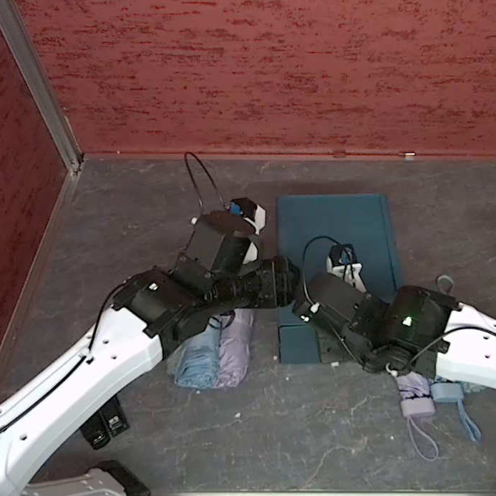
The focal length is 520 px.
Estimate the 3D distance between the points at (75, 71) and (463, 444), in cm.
102.1
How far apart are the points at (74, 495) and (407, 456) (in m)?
0.497
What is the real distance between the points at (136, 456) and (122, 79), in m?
0.733
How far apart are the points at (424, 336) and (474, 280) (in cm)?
58.2
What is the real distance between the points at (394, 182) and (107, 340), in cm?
83.4
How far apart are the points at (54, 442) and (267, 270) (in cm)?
30.9
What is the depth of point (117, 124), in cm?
120.3
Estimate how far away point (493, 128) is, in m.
1.201
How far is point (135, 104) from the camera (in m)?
1.151
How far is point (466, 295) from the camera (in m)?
0.998
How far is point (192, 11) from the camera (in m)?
0.978
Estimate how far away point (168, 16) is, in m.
0.984
